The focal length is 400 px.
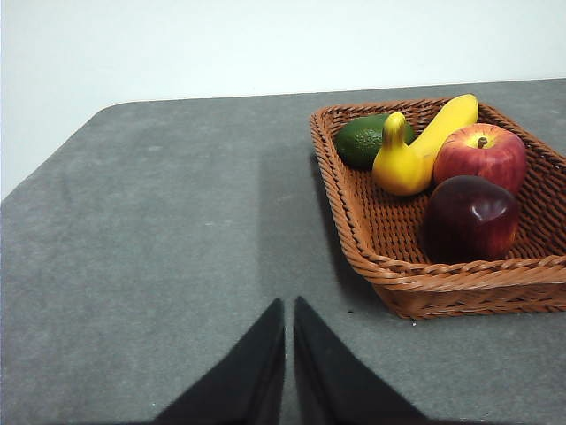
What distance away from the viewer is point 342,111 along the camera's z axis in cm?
45.6

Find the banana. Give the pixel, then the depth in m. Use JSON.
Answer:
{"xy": [420, 146], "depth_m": 0.362}

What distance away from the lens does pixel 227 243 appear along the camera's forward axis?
350 millimetres

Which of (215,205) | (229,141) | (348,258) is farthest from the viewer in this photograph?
(229,141)

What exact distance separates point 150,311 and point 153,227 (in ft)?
0.358

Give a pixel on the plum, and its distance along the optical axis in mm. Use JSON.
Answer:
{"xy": [469, 219], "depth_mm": 261}

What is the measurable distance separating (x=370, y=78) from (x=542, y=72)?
12.33 inches

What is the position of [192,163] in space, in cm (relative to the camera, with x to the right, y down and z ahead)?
(-11.8, -6.1, 48.9)

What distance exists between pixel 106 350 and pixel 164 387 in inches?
2.08

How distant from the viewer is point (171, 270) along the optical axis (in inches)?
12.73

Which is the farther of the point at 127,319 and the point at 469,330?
the point at 127,319

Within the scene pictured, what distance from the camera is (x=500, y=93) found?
2.176 ft

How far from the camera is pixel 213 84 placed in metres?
0.695

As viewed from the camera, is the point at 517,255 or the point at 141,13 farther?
the point at 141,13

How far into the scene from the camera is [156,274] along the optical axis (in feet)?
1.049

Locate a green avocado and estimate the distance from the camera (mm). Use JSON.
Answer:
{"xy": [364, 141], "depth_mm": 407}

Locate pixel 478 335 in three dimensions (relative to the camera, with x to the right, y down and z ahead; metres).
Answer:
(0.120, 0.078, 0.258)

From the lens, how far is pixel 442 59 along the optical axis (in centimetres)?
69.9

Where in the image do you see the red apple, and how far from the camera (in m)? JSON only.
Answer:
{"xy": [479, 157], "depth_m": 0.312}

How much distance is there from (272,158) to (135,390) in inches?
12.46

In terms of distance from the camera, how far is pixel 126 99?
698mm

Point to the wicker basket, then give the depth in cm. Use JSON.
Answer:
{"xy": [416, 285], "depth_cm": 21.7}
